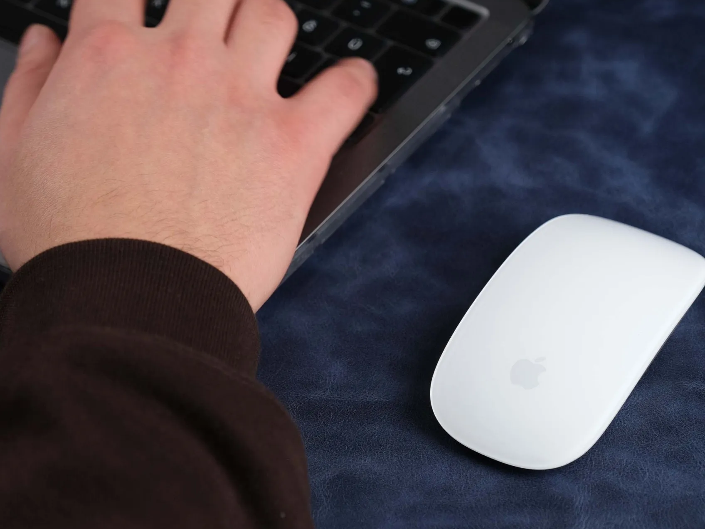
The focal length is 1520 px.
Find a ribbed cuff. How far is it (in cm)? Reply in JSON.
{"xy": [131, 298], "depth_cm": 42.1}
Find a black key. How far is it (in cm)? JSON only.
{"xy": [419, 33], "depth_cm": 56.8}
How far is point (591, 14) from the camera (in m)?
0.608
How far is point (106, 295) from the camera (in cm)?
42.2
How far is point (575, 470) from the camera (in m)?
0.464
